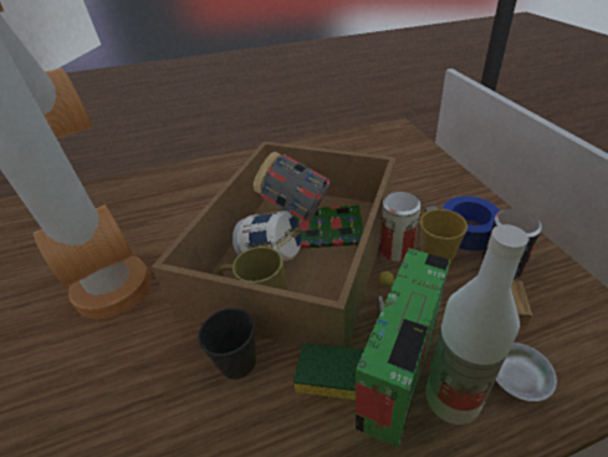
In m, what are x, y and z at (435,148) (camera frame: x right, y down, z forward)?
(0.364, -0.220, 1.027)

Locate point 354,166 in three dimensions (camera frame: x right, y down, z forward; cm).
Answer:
(11.1, -13.4, 81.9)

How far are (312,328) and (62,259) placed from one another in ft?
1.258

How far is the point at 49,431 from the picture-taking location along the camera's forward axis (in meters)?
0.551

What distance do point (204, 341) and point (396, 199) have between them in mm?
385

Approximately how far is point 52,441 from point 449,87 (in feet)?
3.972

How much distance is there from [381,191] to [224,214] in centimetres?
30.1

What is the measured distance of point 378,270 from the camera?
71.0cm

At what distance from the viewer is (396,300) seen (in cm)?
46.7

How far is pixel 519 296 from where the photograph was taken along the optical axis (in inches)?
22.99

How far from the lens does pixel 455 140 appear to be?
1174mm

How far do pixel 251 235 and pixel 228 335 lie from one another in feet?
0.571

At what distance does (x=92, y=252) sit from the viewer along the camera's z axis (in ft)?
2.039

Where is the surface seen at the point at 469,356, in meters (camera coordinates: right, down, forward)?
(0.176, 0.136, 0.394)

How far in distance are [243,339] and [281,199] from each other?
9.45 inches

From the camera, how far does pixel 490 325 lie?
1.199 ft

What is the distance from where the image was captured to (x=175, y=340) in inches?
25.18

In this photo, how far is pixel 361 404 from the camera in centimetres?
45.1
